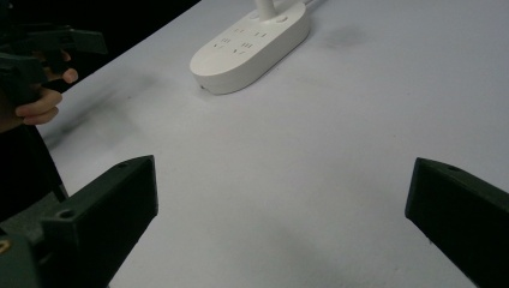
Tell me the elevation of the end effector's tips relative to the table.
About 3.4 inches.
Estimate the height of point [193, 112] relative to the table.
About 0.0 inches.
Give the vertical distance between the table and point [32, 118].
About 2.4 inches.
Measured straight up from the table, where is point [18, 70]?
About 4.7 inches.
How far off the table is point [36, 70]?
About 4.5 inches.
